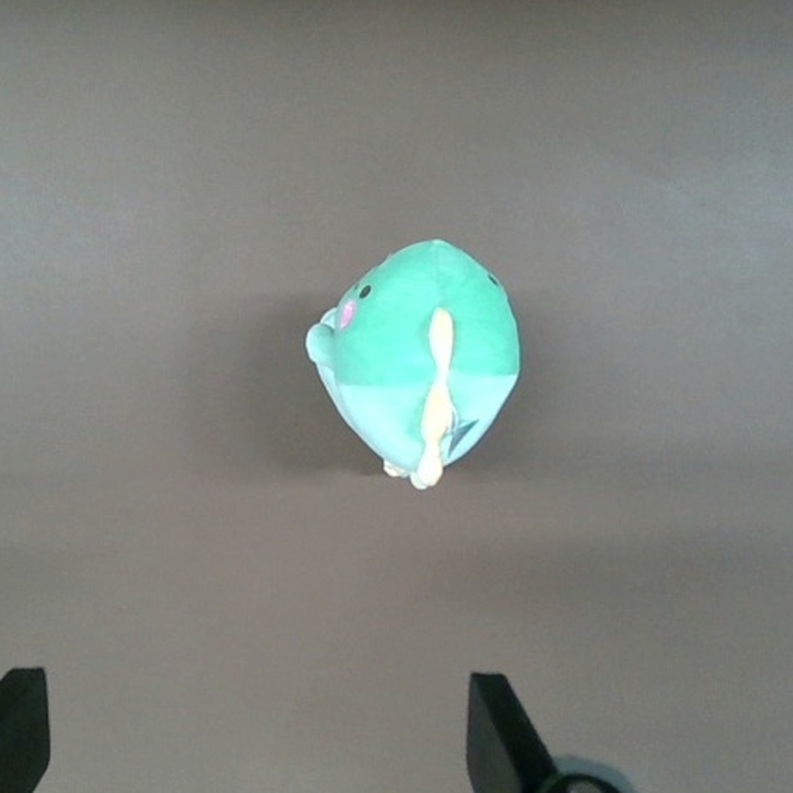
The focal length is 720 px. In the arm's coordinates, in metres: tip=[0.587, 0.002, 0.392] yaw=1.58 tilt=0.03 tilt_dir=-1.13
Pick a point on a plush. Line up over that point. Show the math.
Plush: at (415, 352)
Spot straight below the gripper: (306, 441)
Offset right in the image ~ 0.061 m
Offset up in the image ~ 0.071 m
Image right, in the arm's axes = (cos(yaw), sin(yaw)) = (cos(1.58), sin(1.58)) = (-0.009, 1.000)
Image up, in the arm's axes = (-sin(yaw), cos(yaw)) = (-1.000, -0.009)
Move = offset right * image right + offset up * image up = 0.061 * (-0.009, 1.000) + 0.071 * (-1.000, -0.009) = (-0.072, 0.060) m
Goal = tip + move = (0.587, 0.002) + (-0.072, 0.060) = (0.515, 0.062) m
Length of the move = sqrt((-0.072)**2 + 0.060**2) = 0.094 m
Lined up before the move (within 0.02 m)? 0.094 >= 0.02, so no
